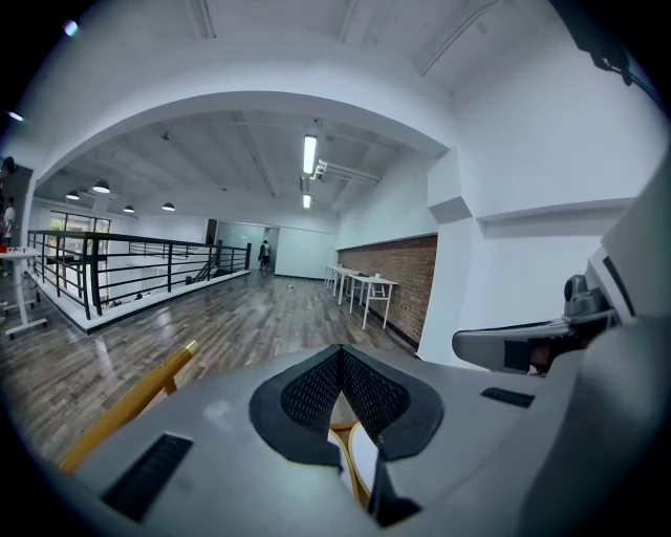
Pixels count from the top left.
What distance is point (485, 219) from the camera at in m?

Around 0.99 metres.

Quick check: how far is point (216, 144) from point (303, 261) in m?

Around 4.51 metres.

Can you tell me which is farther away, point (226, 329) or point (240, 174)?

Point (240, 174).

